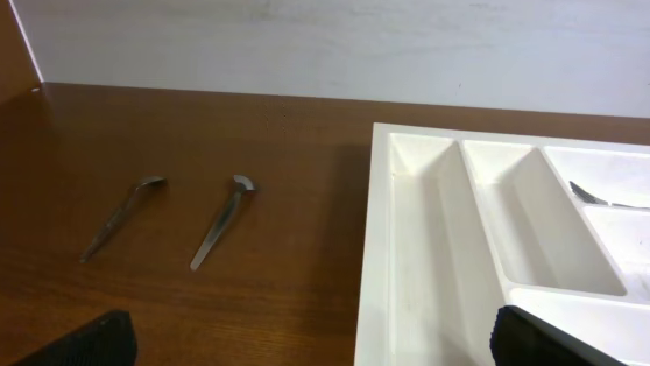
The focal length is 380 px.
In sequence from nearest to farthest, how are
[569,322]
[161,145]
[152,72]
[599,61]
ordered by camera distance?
[569,322]
[161,145]
[599,61]
[152,72]

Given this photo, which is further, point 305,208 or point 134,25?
point 134,25

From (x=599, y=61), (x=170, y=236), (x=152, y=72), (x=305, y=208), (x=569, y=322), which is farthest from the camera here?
(x=152, y=72)

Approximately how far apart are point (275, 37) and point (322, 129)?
16.7cm

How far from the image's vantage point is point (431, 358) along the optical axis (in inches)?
10.14

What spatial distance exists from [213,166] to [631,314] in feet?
1.309

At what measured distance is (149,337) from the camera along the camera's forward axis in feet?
0.853

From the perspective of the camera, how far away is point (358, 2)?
0.534 metres

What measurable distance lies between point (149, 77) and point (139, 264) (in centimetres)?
41.4

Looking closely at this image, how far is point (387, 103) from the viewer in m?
0.602

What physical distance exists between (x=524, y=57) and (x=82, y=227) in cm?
60.1

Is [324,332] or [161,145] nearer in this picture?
[324,332]

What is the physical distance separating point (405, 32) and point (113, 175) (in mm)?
432

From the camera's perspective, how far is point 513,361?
86 mm

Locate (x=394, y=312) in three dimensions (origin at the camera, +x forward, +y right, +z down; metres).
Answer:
(0.287, 0.053, 0.099)

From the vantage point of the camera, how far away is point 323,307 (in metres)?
0.286

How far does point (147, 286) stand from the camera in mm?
297

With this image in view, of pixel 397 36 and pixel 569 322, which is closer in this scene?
pixel 569 322

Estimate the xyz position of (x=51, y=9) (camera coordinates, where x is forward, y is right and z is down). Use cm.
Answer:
(58.3, -42.6, -26.9)

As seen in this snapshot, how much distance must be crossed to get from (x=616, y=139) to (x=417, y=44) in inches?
11.95

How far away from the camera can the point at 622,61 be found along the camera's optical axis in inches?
21.45

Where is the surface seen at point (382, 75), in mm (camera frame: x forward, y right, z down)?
(587, 88, -165)

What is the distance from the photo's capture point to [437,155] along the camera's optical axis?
1.365 ft
